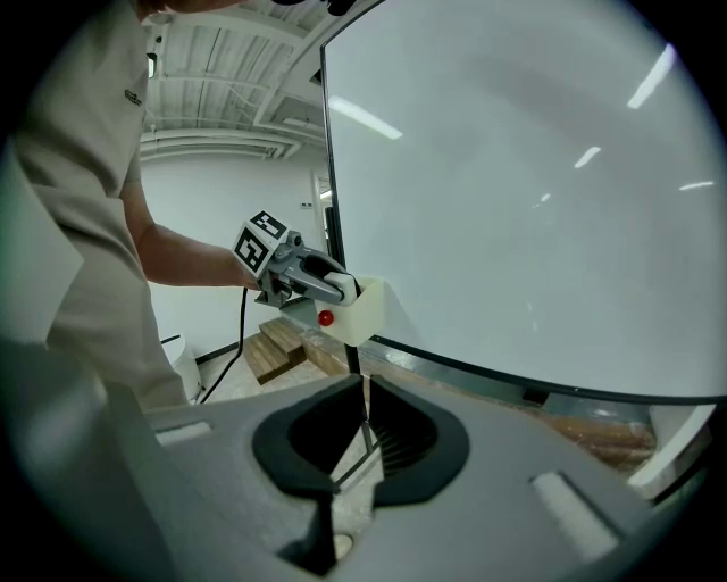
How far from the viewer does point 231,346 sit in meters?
1.850

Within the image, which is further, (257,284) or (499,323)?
(257,284)

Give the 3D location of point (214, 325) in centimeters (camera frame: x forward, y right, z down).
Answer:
(170.4, -187.1, 44.0)

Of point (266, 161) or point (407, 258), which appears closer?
point (407, 258)

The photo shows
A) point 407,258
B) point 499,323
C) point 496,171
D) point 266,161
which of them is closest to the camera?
point 496,171

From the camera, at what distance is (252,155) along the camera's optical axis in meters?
1.715

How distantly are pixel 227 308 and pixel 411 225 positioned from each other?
2405 millimetres

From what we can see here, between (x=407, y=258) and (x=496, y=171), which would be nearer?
(x=496, y=171)

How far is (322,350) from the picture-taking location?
1318mm

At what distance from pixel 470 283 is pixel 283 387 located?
161.2 centimetres

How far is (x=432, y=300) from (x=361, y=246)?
184 mm

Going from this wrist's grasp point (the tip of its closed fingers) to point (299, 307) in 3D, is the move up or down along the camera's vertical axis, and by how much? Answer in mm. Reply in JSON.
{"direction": "down", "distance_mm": 194}

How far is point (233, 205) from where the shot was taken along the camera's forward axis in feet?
5.706

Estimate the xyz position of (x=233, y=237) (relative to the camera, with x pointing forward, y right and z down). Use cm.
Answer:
(180.2, -165.6, -67.1)

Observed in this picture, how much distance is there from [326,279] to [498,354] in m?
0.309

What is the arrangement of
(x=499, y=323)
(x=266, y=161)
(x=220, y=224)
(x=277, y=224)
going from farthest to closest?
(x=266, y=161), (x=220, y=224), (x=277, y=224), (x=499, y=323)

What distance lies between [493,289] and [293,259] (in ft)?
1.032

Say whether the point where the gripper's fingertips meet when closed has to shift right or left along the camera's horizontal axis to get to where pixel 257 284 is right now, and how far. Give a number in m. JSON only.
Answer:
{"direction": "left", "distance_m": 0.183}

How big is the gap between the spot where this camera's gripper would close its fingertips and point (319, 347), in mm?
1360

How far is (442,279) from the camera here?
26.6 cm

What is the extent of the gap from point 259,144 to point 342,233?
2420mm

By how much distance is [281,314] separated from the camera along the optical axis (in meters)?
2.310

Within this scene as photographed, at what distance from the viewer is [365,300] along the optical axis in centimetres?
31.0

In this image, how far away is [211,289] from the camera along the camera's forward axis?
167.3cm

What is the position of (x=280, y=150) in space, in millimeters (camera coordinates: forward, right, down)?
(1816, -1159, -1904)

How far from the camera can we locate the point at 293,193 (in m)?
2.308

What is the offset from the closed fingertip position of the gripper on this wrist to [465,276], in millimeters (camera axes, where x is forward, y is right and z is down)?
(133, 159, -74)
